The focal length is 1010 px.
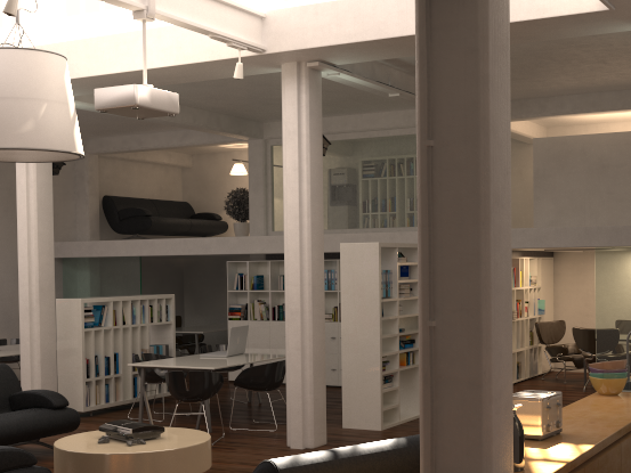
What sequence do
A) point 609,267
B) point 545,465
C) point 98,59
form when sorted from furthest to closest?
point 609,267 > point 98,59 > point 545,465

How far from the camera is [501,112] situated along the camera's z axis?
5.39 meters

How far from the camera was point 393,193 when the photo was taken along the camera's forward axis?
64.6 ft

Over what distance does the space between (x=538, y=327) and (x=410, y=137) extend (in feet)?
15.1

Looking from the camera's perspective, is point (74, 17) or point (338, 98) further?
point (338, 98)

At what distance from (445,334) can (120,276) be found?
17.6 meters

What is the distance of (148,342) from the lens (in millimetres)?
17500

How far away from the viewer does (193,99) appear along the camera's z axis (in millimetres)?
18061

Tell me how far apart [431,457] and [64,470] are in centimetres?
589

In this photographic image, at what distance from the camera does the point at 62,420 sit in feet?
41.9

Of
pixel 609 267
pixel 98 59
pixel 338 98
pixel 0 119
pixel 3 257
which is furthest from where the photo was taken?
pixel 3 257

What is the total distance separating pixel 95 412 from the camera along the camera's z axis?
16.8 m

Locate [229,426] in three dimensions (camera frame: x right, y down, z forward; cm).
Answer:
(-125, 278, 1469)

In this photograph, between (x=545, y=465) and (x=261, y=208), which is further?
(x=261, y=208)

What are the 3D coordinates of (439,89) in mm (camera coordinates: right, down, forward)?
(652, -767, 5324)

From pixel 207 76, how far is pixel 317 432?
509 cm

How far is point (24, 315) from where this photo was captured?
1545 centimetres

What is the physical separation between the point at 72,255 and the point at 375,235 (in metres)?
7.42

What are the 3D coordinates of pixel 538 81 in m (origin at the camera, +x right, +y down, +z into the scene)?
(3.62, -2.52, 16.48)

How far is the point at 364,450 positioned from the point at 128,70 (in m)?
8.18

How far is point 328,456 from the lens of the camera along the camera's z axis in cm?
667

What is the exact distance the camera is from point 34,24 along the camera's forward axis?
15.9 m

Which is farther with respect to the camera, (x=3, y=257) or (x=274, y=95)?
(x=3, y=257)
